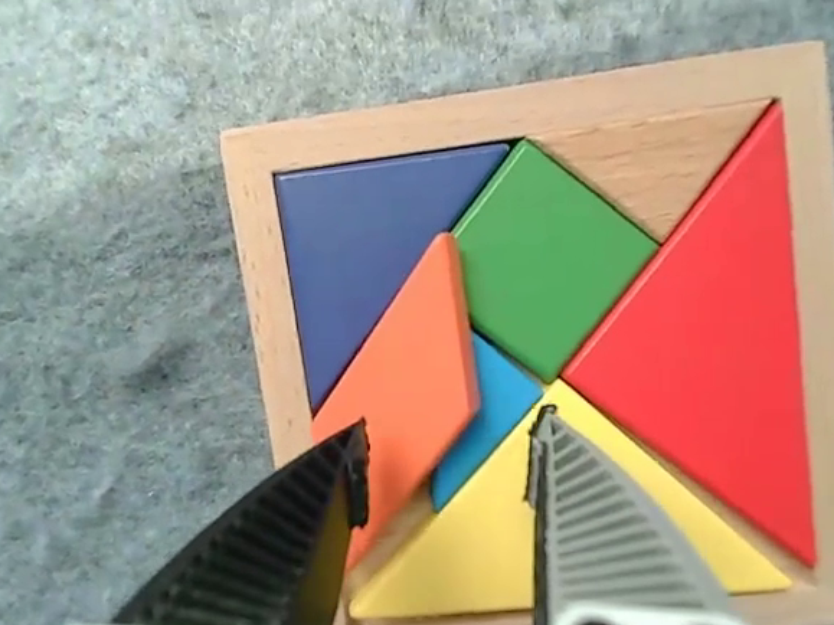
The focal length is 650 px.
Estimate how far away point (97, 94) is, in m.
0.135
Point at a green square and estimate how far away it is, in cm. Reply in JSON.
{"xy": [550, 252], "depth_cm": 12.8}
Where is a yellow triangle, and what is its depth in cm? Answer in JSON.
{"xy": [467, 565], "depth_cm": 13.6}
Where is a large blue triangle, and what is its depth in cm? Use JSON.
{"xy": [362, 222], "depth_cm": 12.9}
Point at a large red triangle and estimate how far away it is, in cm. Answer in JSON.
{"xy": [695, 359], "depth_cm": 13.0}
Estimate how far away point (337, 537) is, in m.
0.110
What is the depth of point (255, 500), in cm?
10.3
